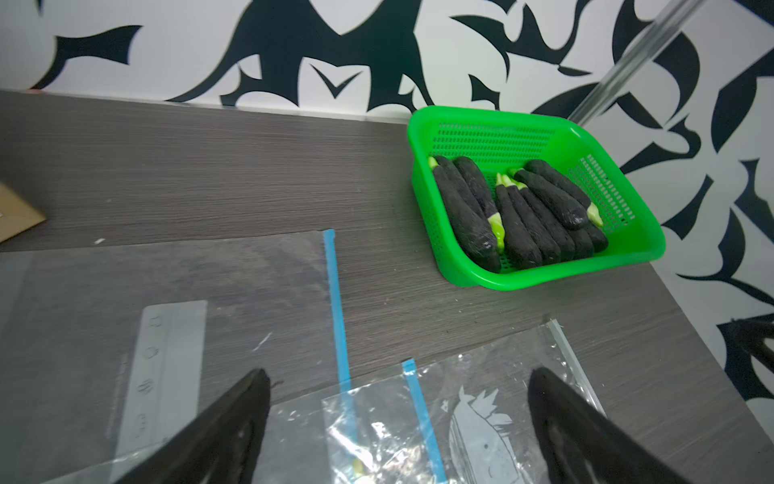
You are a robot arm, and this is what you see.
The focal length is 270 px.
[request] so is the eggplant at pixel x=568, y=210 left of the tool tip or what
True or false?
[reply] False
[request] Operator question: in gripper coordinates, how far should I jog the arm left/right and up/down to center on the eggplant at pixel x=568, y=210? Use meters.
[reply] Right by 0.269m, then down by 0.071m
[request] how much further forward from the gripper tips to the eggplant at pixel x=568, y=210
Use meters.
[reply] About 0.323m
